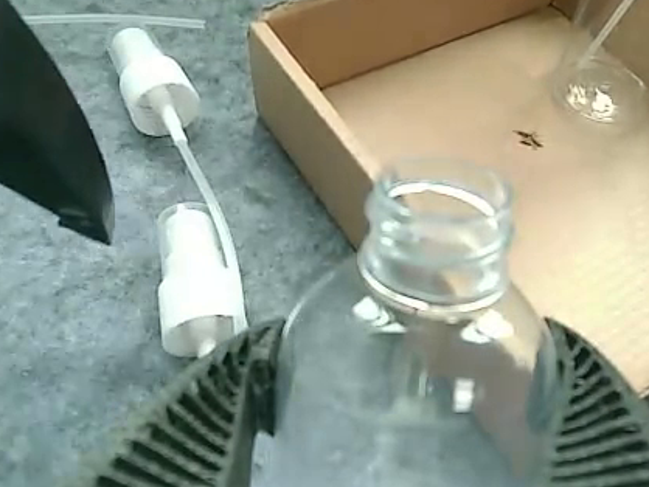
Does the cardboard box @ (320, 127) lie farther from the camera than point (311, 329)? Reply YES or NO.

YES

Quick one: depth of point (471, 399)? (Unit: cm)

Roughly 10.7 cm from the viewpoint.

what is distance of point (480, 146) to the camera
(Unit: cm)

It's roughly 25.6 cm from the lens.

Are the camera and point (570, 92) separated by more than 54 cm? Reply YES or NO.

NO

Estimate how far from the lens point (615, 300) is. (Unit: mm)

The depth is 222 mm.

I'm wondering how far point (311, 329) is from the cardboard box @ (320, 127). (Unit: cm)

Around 10.2 cm.

